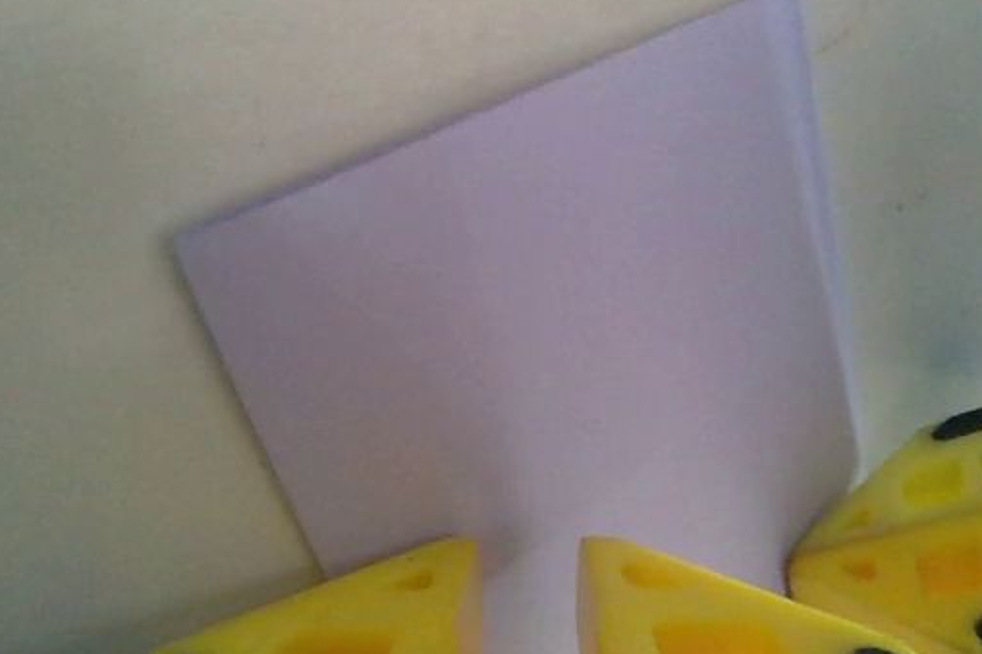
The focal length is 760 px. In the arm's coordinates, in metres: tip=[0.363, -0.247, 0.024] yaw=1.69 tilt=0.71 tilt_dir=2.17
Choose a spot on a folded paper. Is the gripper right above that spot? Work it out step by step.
Folded paper: at (533, 313)
Spot straight below the gripper: (498, 557)
Gap right in the picture: about 0.006 m
Gap up in the picture: about 0.033 m
Picture right, in the arm's axes = (cos(yaw), sin(yaw)) = (cos(1.69), sin(1.69)) = (-0.119, 0.993)
Picture up, in the arm's axes = (-sin(yaw), cos(yaw)) = (-0.993, -0.119)
Move = gap right * picture right + gap up * picture up = 0.006 * (-0.119, 0.993) + 0.033 * (-0.993, -0.119) = (-0.033, 0.002) m
New position = tip + move = (0.363, -0.247) + (-0.033, 0.002) = (0.330, -0.245) m
Distance to move = sqrt((-0.033)^2 + 0.002^2) = 0.033 m
Lined up (within 0.02 m)? 0.033 >= 0.02, so no
